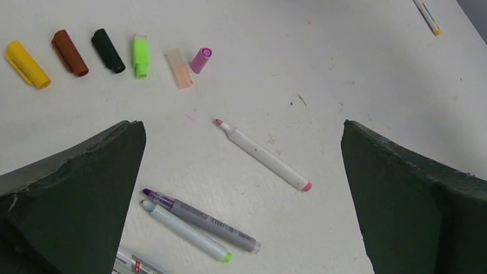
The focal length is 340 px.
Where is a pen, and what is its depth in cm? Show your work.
Location: (181, 210)
Opposite edges: (143, 190), (259, 249)
Size in the image = √((259 - 143)² + (249 - 190)²) = 130 px
Physical size ≈ 10.6 cm
Distance from the camera = focal length · physical size / size in the image = 340 · 10.6 / 130 = 27.7 cm
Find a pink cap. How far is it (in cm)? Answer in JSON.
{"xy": [198, 63], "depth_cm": 32.3}
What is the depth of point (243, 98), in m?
0.345
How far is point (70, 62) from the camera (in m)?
0.278
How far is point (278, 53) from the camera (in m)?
0.394
